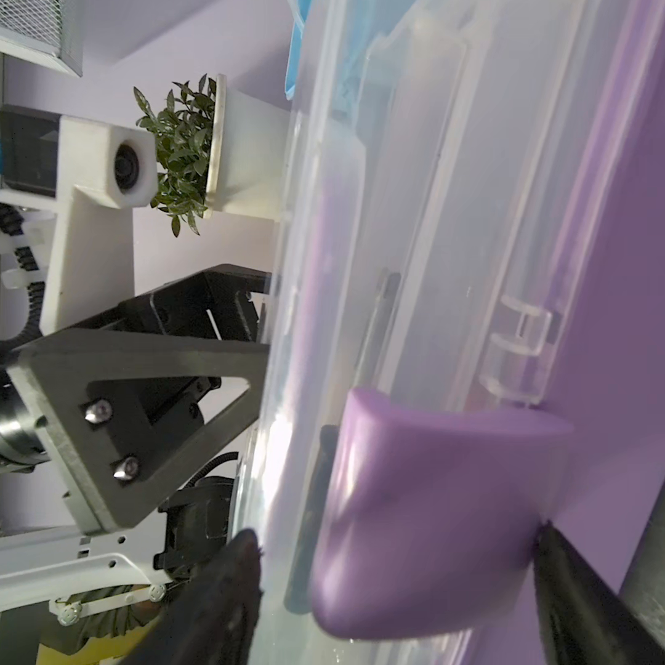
Q1. Any idea how wide the latch @ (441, 524) is (cm)? Just the number.
A1. 4.5

